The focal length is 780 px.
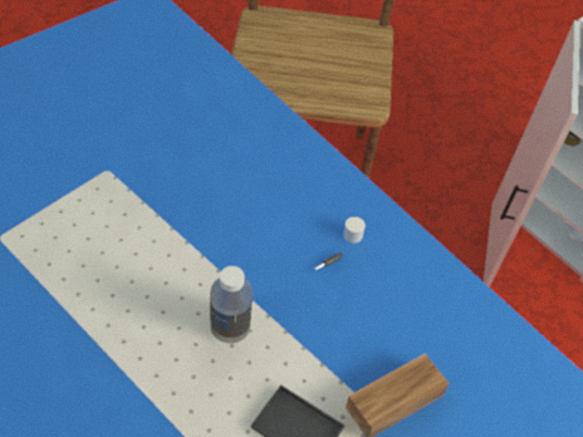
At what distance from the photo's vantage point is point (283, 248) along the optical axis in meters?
1.16

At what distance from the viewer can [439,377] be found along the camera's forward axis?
1.01 meters

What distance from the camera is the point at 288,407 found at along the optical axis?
3.266ft

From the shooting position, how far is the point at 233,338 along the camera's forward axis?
103.9 cm

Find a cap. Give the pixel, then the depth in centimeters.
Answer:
(353, 229), 115.5 centimeters

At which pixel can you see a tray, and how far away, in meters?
(298, 427), 0.980 meters

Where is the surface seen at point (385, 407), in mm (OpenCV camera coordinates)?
(116, 235, 973)

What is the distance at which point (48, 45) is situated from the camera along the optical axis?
4.573 feet

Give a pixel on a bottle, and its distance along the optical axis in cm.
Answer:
[230,305], 98.1 cm

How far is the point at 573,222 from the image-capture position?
89.06 inches

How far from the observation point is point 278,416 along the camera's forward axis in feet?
3.24

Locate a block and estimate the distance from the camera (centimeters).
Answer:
(396, 396), 98.4 centimeters

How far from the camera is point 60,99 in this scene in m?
1.31
